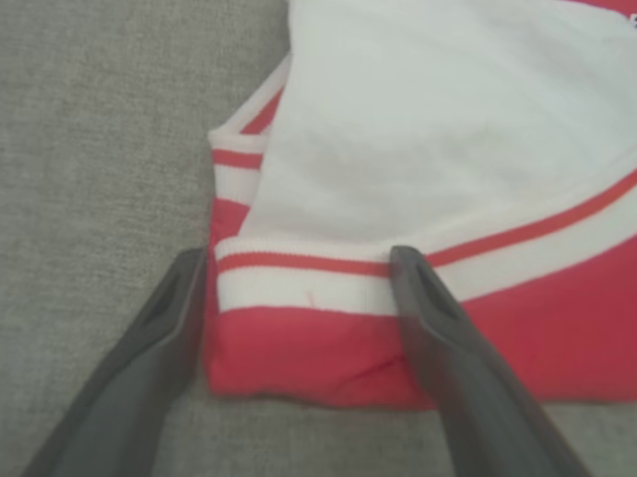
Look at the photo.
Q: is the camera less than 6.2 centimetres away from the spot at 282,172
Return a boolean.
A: False
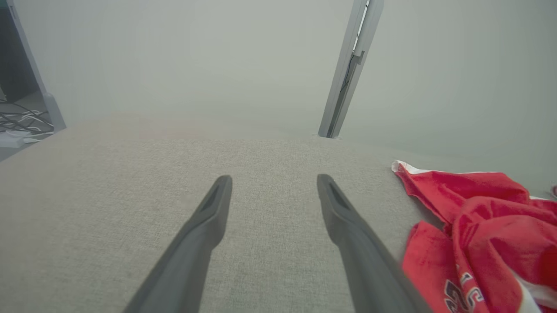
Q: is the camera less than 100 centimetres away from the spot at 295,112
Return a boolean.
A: True
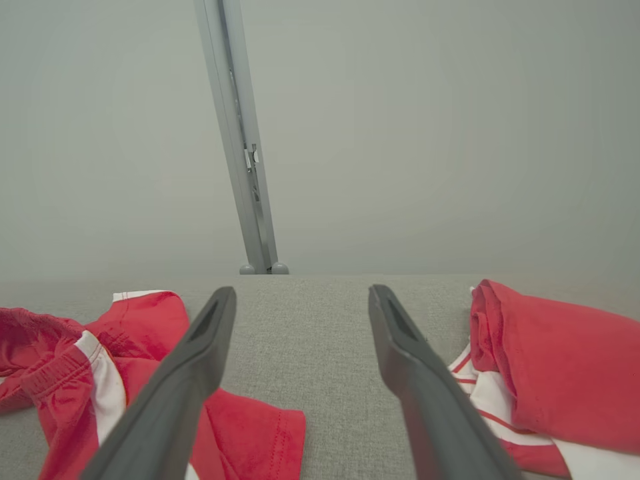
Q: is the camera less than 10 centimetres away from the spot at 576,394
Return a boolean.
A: False
